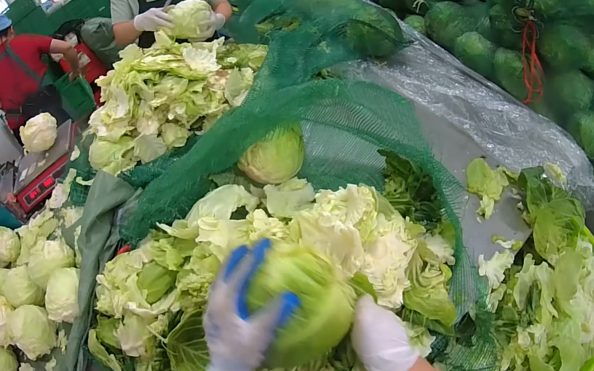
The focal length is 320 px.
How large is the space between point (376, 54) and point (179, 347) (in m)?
0.942

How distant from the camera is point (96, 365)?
0.475m

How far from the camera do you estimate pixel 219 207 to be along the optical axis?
0.558 metres

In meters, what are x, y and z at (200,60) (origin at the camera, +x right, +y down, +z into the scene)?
(-0.270, -0.370, 0.838)

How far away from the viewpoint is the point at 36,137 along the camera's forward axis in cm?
79.6

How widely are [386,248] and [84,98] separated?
1954 mm

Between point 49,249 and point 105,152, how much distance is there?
0.316 m

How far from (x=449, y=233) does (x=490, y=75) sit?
56.0 centimetres

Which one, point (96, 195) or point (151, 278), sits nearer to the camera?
point (151, 278)

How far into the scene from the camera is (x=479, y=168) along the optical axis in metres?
0.631

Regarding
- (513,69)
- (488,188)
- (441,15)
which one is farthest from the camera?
(441,15)

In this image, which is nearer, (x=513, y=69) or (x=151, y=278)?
(x=151, y=278)

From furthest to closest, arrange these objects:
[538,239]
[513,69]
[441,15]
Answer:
[441,15], [513,69], [538,239]

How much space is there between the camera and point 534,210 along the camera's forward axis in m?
0.520

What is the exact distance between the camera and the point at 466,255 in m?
0.465

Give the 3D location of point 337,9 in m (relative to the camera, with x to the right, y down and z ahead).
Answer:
(0.156, -0.634, 0.994)

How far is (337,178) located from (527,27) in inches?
26.01

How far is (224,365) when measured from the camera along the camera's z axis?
0.299 metres

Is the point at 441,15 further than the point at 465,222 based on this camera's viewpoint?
Yes

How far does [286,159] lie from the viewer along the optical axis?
60.7cm

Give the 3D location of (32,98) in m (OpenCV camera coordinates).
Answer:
(-1.344, -0.506, 1.160)

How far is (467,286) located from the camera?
1.495ft

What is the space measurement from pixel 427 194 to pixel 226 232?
1.248 ft
